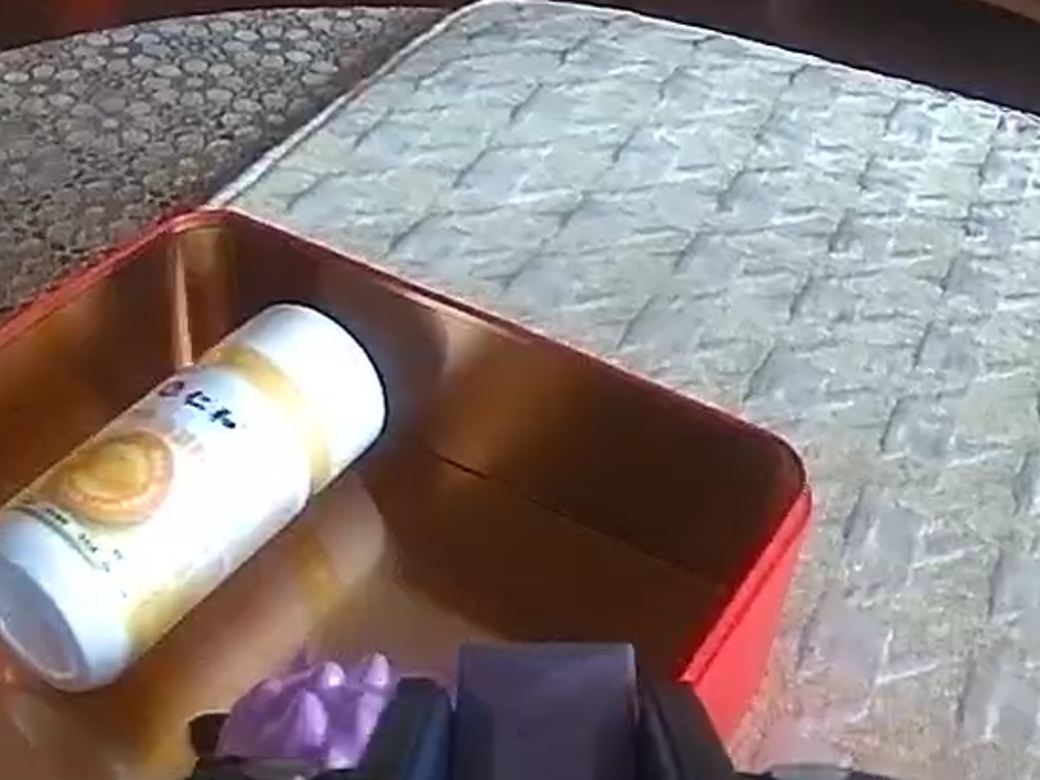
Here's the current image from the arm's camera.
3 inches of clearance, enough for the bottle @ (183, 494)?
yes
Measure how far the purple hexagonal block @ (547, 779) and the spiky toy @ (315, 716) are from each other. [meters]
about 0.136 meters
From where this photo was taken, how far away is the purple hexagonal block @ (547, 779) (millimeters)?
about 123 millimeters
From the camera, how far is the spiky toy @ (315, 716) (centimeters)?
about 24.9 centimeters
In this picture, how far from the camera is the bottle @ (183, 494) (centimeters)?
about 29.9 centimeters
